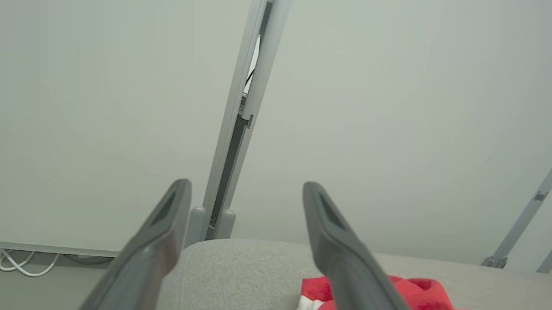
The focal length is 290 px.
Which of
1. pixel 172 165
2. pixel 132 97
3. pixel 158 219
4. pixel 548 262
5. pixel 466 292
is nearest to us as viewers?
pixel 158 219

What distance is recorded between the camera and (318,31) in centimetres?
64.0

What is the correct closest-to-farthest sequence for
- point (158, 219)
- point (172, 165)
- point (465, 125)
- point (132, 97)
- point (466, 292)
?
1. point (158, 219)
2. point (466, 292)
3. point (132, 97)
4. point (172, 165)
5. point (465, 125)

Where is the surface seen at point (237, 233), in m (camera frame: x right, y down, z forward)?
(-0.107, 0.218, 0.772)

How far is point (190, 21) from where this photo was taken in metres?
0.560

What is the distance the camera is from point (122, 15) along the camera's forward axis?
52.1 centimetres

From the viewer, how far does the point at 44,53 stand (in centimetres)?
50.0

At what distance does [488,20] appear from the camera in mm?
748

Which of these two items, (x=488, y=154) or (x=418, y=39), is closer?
(x=418, y=39)

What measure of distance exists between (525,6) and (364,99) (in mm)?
482

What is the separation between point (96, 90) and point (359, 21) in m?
0.577

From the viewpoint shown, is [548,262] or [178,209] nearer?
[178,209]

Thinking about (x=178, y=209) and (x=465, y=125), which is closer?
(x=178, y=209)

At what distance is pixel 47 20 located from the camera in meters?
0.485

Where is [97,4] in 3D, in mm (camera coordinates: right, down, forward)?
(-327, -278, 502)

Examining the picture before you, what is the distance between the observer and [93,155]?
587mm

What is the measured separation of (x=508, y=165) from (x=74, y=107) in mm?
1251

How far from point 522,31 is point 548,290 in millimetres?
646

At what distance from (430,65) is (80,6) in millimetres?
780

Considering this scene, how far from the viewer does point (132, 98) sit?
575 millimetres

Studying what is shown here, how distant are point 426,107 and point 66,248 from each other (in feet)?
3.253

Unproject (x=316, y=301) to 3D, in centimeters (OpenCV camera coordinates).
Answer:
(4.2, 15.0, 28.6)

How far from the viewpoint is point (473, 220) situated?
3.372 ft
